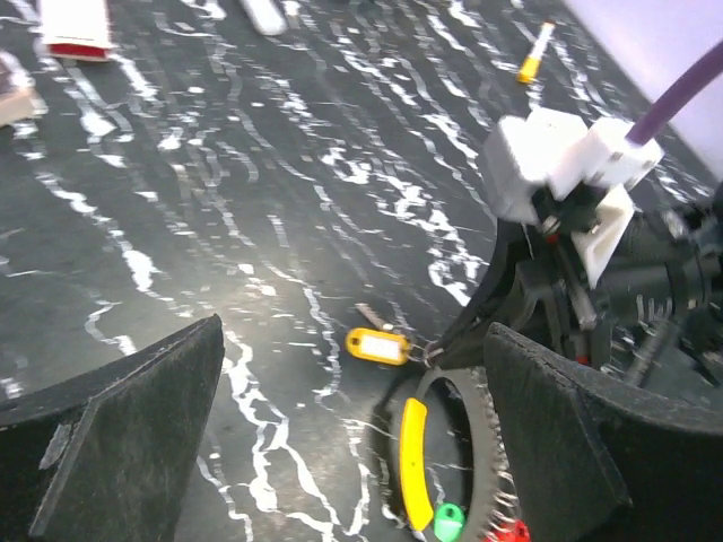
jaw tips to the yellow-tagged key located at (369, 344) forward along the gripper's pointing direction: 3.5 in.
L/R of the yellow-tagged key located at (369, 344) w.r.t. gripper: Right.
